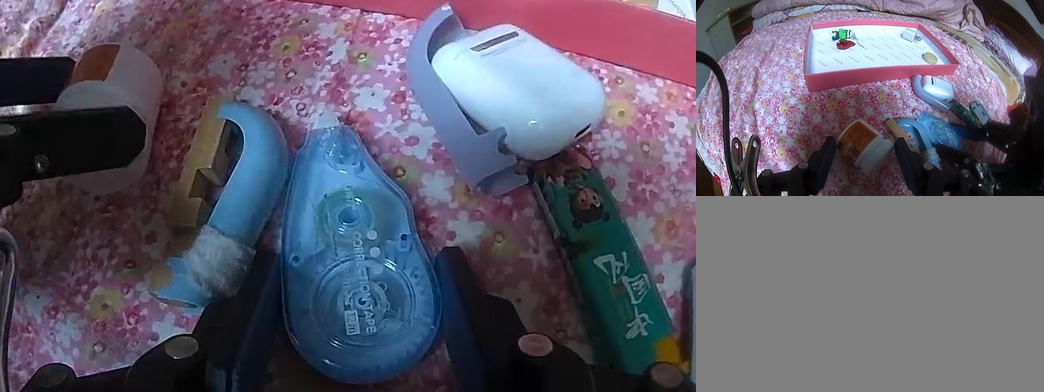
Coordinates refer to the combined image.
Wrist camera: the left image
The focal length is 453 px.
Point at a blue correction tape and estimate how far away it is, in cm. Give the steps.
Pixel: (358, 276)
Opposite edges: (282, 259), (423, 246)
Apparent size = √((423 − 282)² + (259 − 246)²) = 142 px
Physical size ≈ 3.8 cm
Depth = focal length × physical size ÷ apparent size = 453 × 3.8 ÷ 142 = 12.1 cm
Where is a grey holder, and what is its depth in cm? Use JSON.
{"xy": [443, 105], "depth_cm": 14.0}
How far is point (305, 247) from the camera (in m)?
0.119
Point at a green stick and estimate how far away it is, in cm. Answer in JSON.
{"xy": [604, 254], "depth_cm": 11.0}
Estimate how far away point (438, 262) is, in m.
0.114
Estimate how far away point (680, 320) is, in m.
0.102
